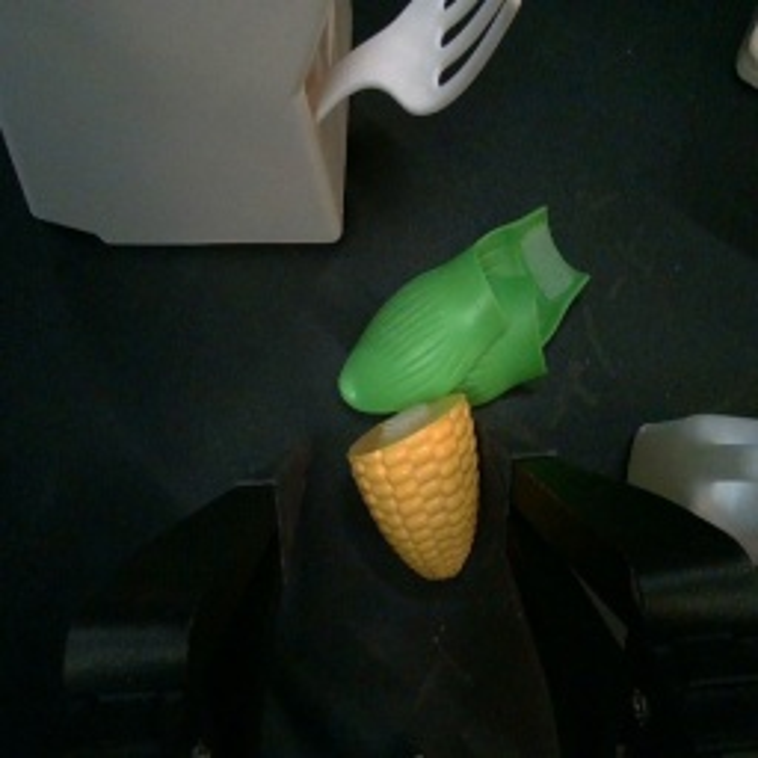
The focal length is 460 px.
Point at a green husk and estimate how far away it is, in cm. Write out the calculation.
Pixel: (433, 330)
Opposite edges: (351, 403), (571, 269)
Size in pixels = sqrt((571 - 351)^2 + (403 - 269)^2) = 258 px
True size: about 8.2 cm
Depth = focal length * true size / size in pixels = 460 * 8.2 / 258 = 14.6 cm
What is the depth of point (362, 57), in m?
0.103
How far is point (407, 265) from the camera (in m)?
0.167
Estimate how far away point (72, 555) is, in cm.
16.3
